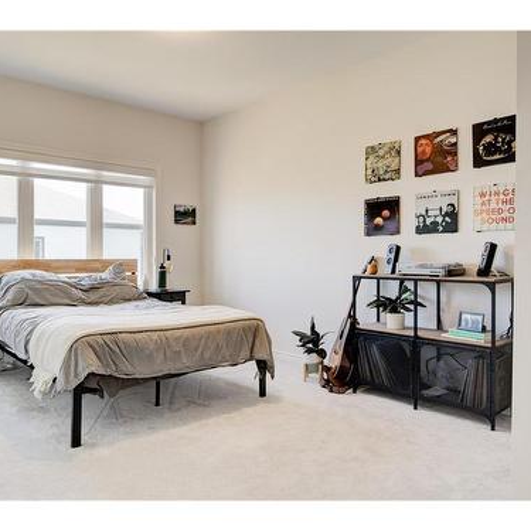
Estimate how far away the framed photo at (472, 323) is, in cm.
312.3
